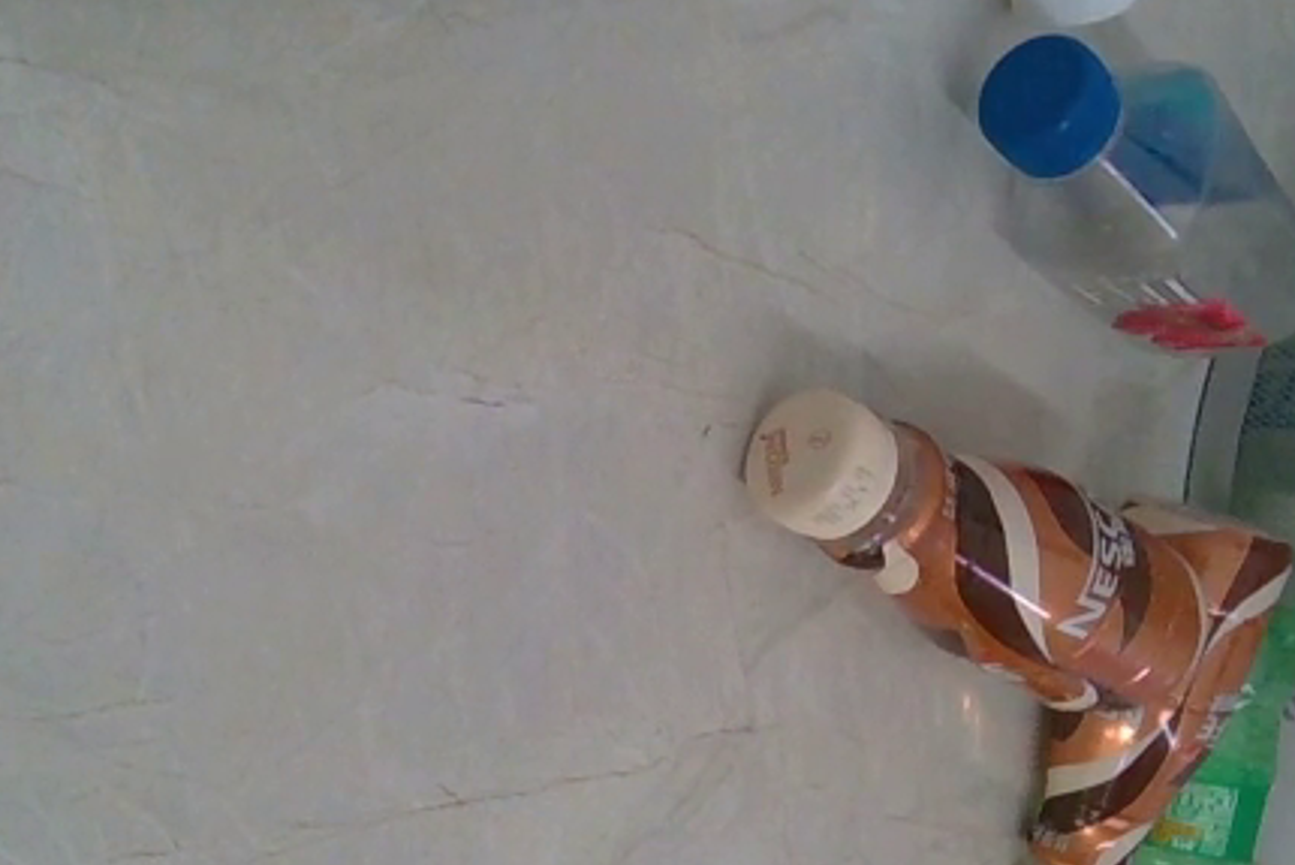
How wide is the blue cap seen at x=1052, y=100, so I know how far to open the claw?
(a) 0.7 in
(b) 1.3 in
(c) 2.7 in
Answer: (b) 1.3 in
